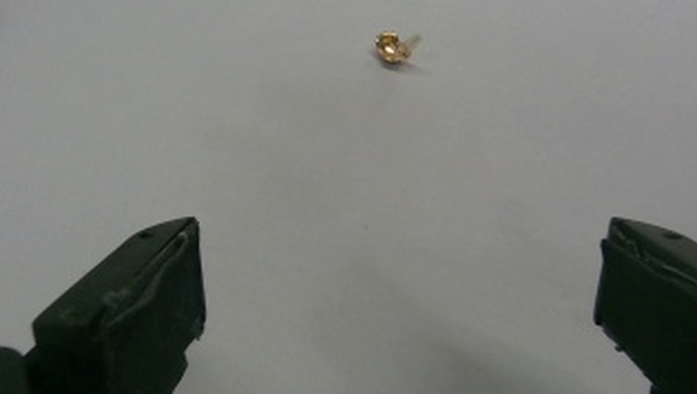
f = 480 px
**Question:** Depth of the surface at (602,1) from the viewer?
A) 45.1 centimeters
B) 4.4 centimeters
C) 20.7 centimeters
D) 9.5 centimeters
**Answer:** C)

**Question:** Who's farther from the camera here, the surface at (5,105) or the surface at (571,319)?
A) the surface at (5,105)
B) the surface at (571,319)
**Answer:** A)

**Question:** How far from the camera would you say the surface at (94,151) is?
A) 8.9 centimeters
B) 29.5 centimeters
C) 16.2 centimeters
**Answer:** C)

